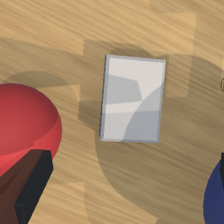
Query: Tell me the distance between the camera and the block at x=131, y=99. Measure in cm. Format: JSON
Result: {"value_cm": 15.8}
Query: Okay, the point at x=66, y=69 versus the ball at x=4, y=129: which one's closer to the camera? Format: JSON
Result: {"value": "ball at x=4, y=129"}
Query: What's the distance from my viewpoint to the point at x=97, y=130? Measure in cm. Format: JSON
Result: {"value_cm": 17.9}
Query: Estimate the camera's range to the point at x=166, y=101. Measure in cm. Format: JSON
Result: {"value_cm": 17.9}
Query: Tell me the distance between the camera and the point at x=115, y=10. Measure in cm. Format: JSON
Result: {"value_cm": 17.0}
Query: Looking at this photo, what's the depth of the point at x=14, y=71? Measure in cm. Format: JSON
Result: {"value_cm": 17.2}
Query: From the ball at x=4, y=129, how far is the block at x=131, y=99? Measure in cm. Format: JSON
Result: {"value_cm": 5.6}
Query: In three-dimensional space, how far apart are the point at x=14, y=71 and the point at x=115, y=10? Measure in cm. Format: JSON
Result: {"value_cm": 5.8}
